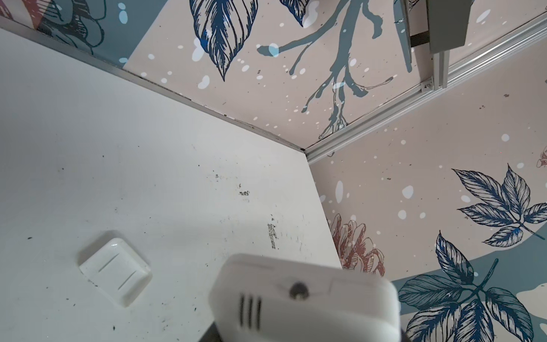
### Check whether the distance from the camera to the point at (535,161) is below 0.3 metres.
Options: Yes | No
No

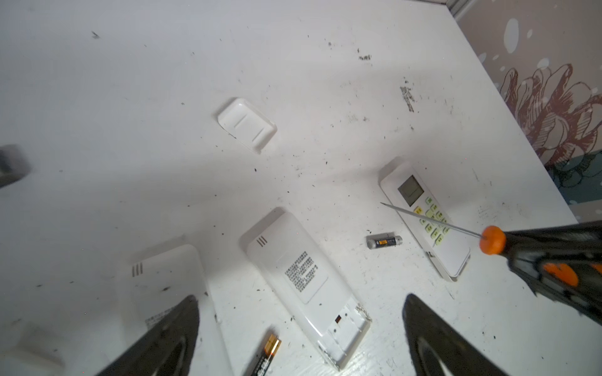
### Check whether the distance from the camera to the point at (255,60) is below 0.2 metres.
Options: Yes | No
No

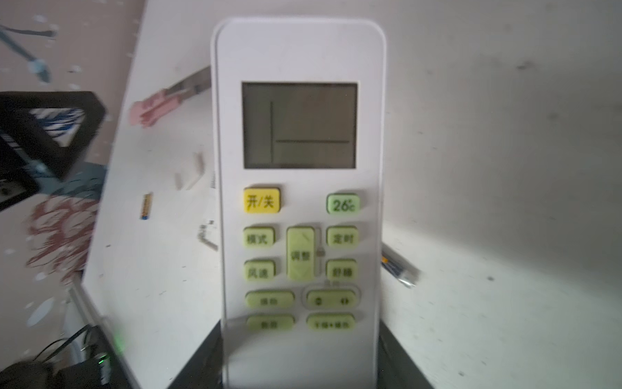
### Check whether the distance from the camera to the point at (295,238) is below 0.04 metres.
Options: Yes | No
No

